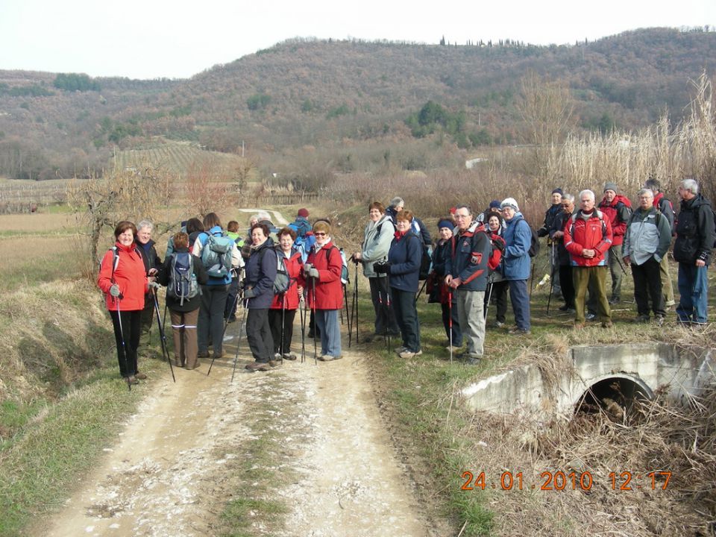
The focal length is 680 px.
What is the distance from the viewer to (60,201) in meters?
42.4

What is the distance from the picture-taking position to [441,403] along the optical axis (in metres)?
7.61

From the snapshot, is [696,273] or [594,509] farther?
[696,273]

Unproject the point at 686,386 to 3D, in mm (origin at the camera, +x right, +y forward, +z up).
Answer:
(4662, 9578, -1677)

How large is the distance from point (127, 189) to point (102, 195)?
0.72 metres

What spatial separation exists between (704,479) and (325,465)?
15.6ft

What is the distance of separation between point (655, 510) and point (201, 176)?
28.0 metres

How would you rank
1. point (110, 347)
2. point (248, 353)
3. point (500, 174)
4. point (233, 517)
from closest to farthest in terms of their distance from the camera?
point (233, 517) < point (248, 353) < point (110, 347) < point (500, 174)

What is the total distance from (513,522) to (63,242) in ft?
70.9

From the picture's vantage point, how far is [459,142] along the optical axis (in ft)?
262

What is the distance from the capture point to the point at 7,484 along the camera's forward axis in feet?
19.1

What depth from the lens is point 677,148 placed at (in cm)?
1833

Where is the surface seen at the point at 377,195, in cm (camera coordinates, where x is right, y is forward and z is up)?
(104, 3544, 382)

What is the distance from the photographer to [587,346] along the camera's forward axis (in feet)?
31.3

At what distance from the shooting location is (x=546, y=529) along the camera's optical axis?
5574 mm

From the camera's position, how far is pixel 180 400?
8.27 metres

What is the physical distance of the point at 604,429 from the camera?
9477mm

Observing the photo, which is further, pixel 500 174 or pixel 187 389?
pixel 500 174

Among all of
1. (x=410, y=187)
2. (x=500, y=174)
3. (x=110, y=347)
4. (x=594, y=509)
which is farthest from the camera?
(x=410, y=187)

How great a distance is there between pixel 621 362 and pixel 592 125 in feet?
222

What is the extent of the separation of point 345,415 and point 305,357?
8.41 ft

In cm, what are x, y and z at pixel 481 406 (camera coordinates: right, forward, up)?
(149, 816, -167)

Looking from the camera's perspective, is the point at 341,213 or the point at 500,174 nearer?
the point at 500,174
